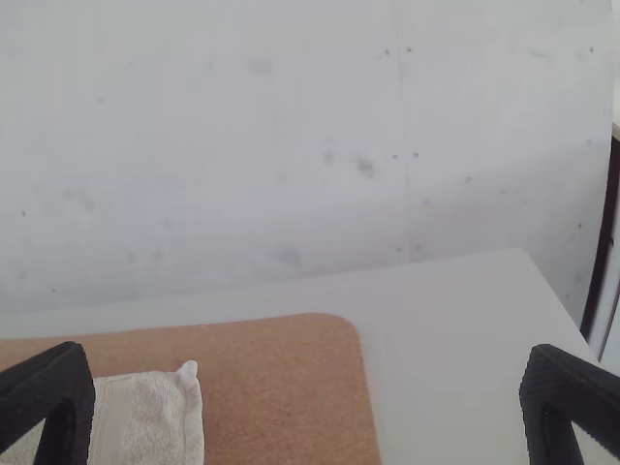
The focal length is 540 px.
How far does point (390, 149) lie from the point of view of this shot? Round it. 77cm
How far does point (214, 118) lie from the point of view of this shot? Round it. 72cm
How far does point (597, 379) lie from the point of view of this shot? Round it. 7cm
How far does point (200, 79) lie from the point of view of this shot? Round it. 69cm
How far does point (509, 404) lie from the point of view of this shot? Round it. 35cm
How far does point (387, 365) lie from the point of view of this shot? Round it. 40cm
